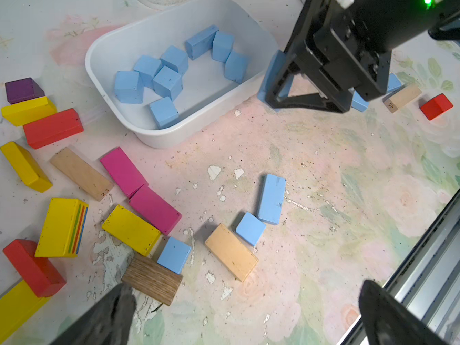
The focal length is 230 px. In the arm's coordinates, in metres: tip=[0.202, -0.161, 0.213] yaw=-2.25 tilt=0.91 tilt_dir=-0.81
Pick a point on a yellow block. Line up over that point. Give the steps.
Yellow block: at (3, 318)
Spot straight below the gripper: (216, 273)
Gap right in the picture ≈ -0.205 m
Gap up in the picture ≈ -0.037 m
Picture right, in the arm's axes = (cos(yaw), sin(yaw)) = (cos(-2.25), sin(-2.25)) = (-0.628, -0.778)
Picture up, in the arm's axes = (-sin(yaw), cos(yaw)) = (0.778, -0.628)
Move = gap right × picture right + gap up × picture up = -0.205 × (-0.628, -0.778) + (-0.037) × (0.778, -0.628) = (0.100, 0.183) m
Goal = tip + move = (0.202, -0.161) + (0.100, 0.183) = (0.302, 0.022) m
Distance to move = √(0.100² + 0.183²) = 0.209 m
Already lined up (within 0.02 m)? 0.209 ≥ 0.02, so no
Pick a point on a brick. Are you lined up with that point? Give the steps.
Brick: at (35, 269)
Spot straight below the gripper: (216, 273)
Gap right in the picture ≈ -0.181 m
Gap up in the picture ≈ 0.003 m
Picture right, in the arm's axes = (cos(yaw), sin(yaw)) = (cos(-2.25), sin(-2.25)) = (-0.628, -0.778)
Picture up, in the arm's axes = (-sin(yaw), cos(yaw)) = (0.778, -0.628)
Move = gap right × picture right + gap up × picture up = -0.181 × (-0.628, -0.778) + 0.003 × (0.778, -0.628) = (0.116, 0.139) m
Goal = tip + move = (0.202, -0.161) + (0.116, 0.139) = (0.318, -0.022) m
Distance to move = √(0.116² + 0.139²) = 0.181 m
Lined up (within 0.02 m)? 0.181 ≥ 0.02, so no
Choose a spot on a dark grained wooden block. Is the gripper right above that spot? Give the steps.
Dark grained wooden block: at (147, 276)
Spot straight below the gripper: (216, 273)
Gap right in the picture ≈ -0.075 m
Gap up in the picture ≈ -0.004 m
Picture right, in the arm's axes = (cos(yaw), sin(yaw)) = (cos(-2.25), sin(-2.25)) = (-0.628, -0.778)
Picture up, in the arm's axes = (-sin(yaw), cos(yaw)) = (0.778, -0.628)
Move = gap right × picture right + gap up × picture up = -0.075 × (-0.628, -0.778) + (-0.004) × (0.778, -0.628) = (0.044, 0.061) m
Goal = tip + move = (0.202, -0.161) + (0.044, 0.061) = (0.246, -0.100) m
Distance to move = √(0.044² + 0.061²) = 0.075 m
Lined up (within 0.02 m)? 0.075 ≥ 0.02, so no
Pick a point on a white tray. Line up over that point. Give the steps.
White tray: at (214, 8)
Spot straight below the gripper: (216, 273)
Gap right in the picture ≈ -0.025 m
Gap up in the picture ≈ 0.345 m
Picture right, in the arm's axes = (cos(yaw), sin(yaw)) = (cos(-2.25), sin(-2.25)) = (-0.628, -0.778)
Picture up, in the arm's axes = (-sin(yaw), cos(yaw)) = (0.778, -0.628)
Move = gap right × picture right + gap up × picture up = -0.025 × (-0.628, -0.778) + 0.345 × (0.778, -0.628) = (0.284, -0.197) m
Goal = tip + move = (0.202, -0.161) + (0.284, -0.197) = (0.486, -0.358) m
Distance to move = √(0.284² + (-0.197)²) = 0.346 m
Already lined up (within 0.02 m)? 0.346 ≥ 0.02, so no
